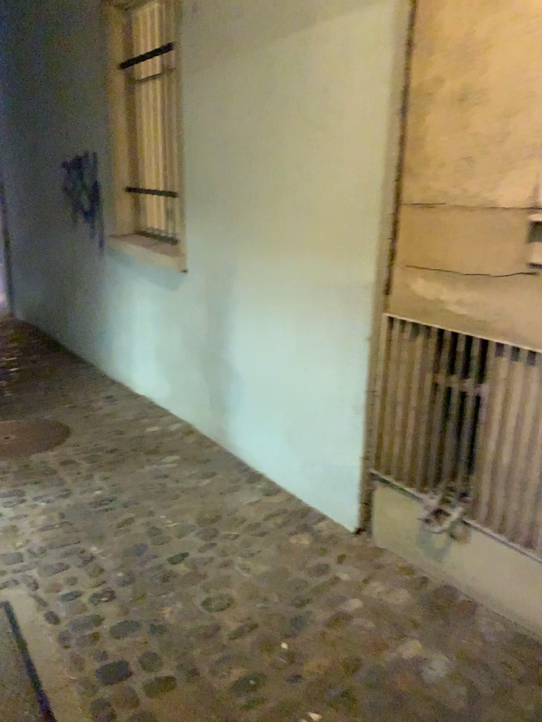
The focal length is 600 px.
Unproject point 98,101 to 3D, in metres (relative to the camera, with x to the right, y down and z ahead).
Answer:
(-1.26, -1.86, 4.43)

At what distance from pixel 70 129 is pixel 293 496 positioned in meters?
3.77

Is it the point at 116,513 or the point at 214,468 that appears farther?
the point at 214,468

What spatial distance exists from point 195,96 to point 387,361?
184 cm

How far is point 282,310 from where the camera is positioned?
262 cm

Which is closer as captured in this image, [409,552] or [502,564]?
[502,564]

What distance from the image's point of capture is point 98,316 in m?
4.92

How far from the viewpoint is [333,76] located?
2.11 meters

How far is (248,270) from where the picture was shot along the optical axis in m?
2.84

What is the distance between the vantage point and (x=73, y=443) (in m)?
3.46

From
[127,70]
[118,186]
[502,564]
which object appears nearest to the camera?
[502,564]

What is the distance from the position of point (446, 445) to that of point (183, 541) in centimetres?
110

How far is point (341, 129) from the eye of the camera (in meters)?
2.11

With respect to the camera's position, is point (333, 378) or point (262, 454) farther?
point (262, 454)

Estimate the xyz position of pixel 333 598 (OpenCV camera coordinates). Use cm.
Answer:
(21, 82, 201)

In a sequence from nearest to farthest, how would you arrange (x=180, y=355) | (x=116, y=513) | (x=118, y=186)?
(x=116, y=513)
(x=180, y=355)
(x=118, y=186)

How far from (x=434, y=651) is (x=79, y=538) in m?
1.43

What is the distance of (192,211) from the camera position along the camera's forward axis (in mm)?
3305

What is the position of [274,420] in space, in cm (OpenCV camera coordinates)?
(2, 31, 280)

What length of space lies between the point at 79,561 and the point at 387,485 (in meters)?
1.19

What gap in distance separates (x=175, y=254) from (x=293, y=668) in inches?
98.2

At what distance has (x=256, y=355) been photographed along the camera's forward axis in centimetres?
286

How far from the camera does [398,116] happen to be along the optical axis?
1.94 m
